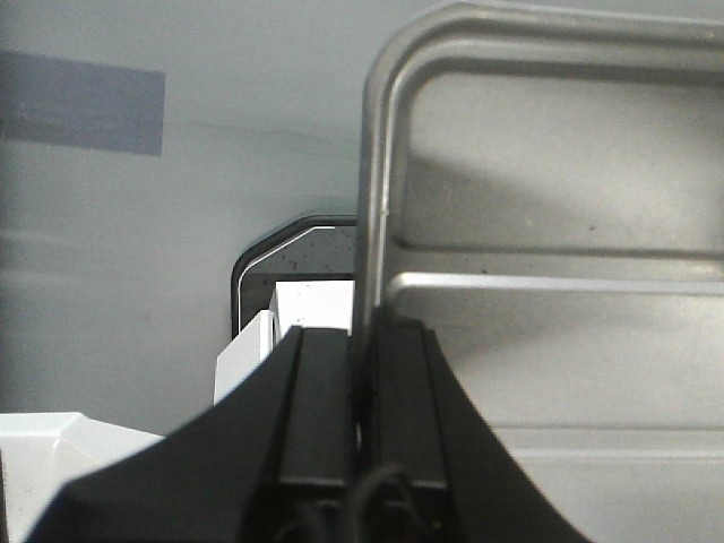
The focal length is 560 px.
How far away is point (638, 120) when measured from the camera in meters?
0.13

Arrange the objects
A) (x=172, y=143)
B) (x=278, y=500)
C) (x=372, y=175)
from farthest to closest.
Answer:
(x=172, y=143) → (x=372, y=175) → (x=278, y=500)

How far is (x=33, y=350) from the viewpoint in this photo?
108.2 centimetres

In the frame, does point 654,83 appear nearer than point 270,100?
Yes

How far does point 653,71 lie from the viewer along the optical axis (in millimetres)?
129

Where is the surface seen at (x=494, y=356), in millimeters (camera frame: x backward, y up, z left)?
(-135, -26, -35)

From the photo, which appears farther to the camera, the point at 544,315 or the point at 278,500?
the point at 544,315

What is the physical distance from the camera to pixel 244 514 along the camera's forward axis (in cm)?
6.1

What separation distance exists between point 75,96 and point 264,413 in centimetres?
110.7

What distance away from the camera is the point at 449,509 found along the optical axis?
70 mm

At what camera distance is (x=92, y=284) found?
940mm

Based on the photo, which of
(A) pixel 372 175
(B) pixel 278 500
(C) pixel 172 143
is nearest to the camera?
(B) pixel 278 500

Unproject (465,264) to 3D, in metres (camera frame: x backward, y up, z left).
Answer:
(-0.126, -0.004, -0.026)

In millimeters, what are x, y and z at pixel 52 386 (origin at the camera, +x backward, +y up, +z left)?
(-1080, -264, 565)

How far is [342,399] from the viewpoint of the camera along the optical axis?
0.10 metres

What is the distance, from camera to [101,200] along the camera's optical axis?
0.90 m

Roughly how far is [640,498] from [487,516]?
0.14 metres

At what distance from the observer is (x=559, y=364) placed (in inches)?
5.44

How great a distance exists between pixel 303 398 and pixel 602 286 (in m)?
0.08

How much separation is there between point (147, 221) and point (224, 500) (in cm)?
94.5

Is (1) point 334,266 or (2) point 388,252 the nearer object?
(2) point 388,252

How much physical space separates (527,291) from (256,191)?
0.84 metres

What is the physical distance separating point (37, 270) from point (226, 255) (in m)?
0.39
